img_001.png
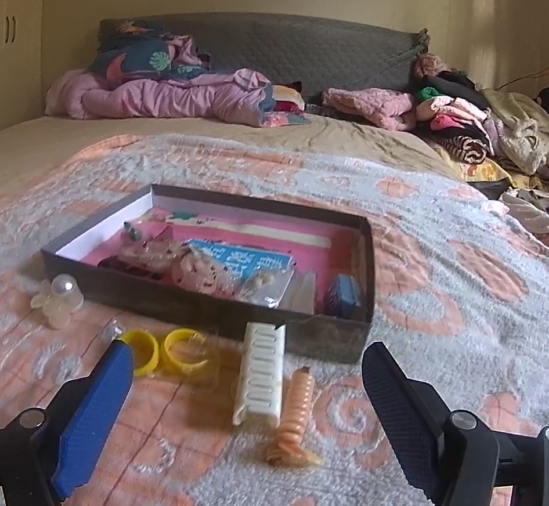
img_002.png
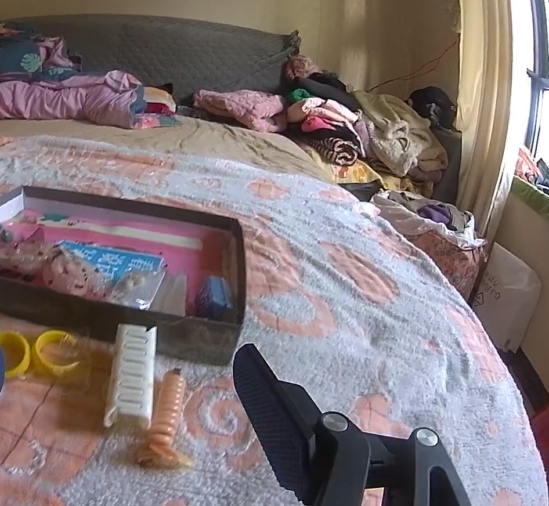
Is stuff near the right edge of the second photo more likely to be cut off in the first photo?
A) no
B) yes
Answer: B)
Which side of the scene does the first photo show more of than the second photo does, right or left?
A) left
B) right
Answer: A)
